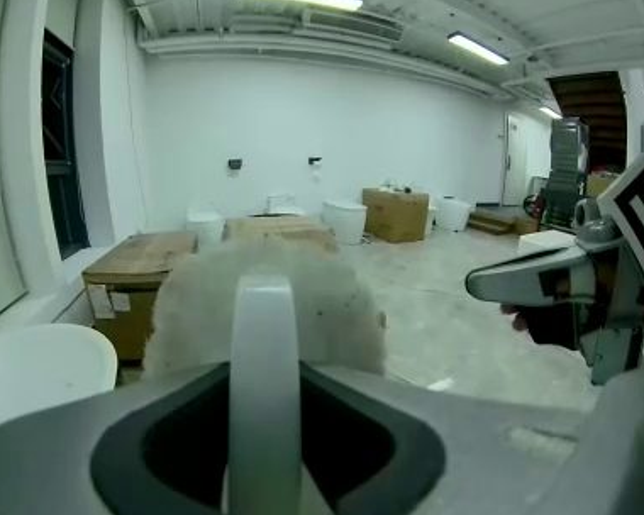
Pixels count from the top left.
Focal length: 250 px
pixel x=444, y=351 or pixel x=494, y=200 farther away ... pixel x=494, y=200
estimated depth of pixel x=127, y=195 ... 1.69 metres
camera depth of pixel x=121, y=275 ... 0.84 metres
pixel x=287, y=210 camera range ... 2.96 metres
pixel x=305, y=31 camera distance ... 2.23 metres
